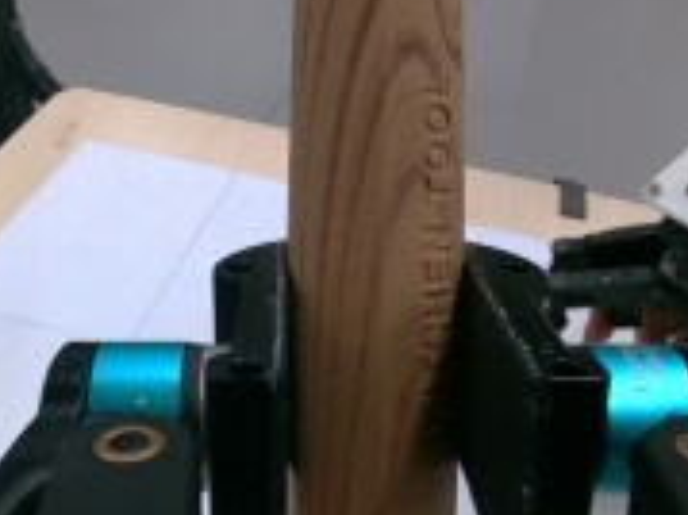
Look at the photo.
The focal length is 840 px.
depth from camera for the point at x=159, y=220
[a] 0.30 m
[b] 0.15 m
[c] 0.60 m
c

What's nearer the camera in this picture, the point at x=74, y=324 or the point at x=490, y=109?
[a] the point at x=74, y=324
[b] the point at x=490, y=109
a

does the point at x=67, y=9 exceed 1 m in distance from the camera
[a] No
[b] Yes
b

Estimate the distance between the camera and the point at x=51, y=59.
[a] 1.94 m
[b] 1.05 m
a

